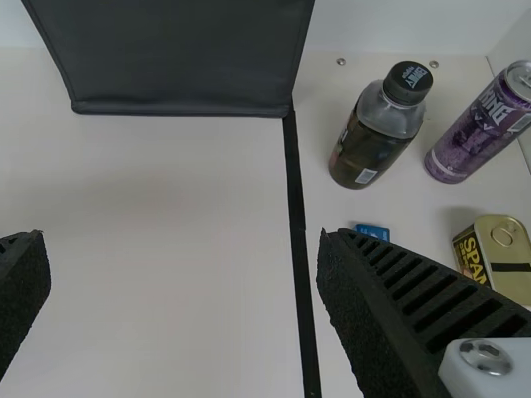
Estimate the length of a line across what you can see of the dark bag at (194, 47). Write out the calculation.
Physical size ≈ 29.1 cm
Edge pixels: (46, 47), (302, 47)
Size in the image = 302 - 46 = 256 px
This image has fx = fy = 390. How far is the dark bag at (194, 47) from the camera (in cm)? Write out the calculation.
Depth = focal length × physical size / size in the image = 390 × 29.1 / 256 = 44.3 cm
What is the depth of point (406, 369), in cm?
6.6
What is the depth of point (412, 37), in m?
0.579
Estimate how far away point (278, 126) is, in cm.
53.7
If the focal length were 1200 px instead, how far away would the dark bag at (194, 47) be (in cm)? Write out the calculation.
Depth = focal length × physical size / size in the image = 1200 × 29.1 / 256 = 136.4 cm
